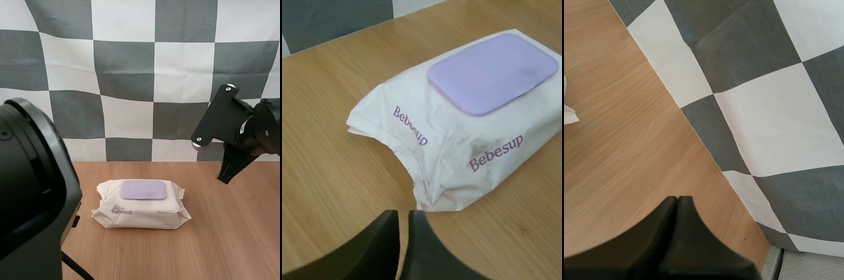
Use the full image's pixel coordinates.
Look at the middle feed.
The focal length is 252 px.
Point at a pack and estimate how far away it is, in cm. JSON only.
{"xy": [478, 139], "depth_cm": 18.2}
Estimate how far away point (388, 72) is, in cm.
30.9
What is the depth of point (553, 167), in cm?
25.5
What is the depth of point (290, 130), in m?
0.254
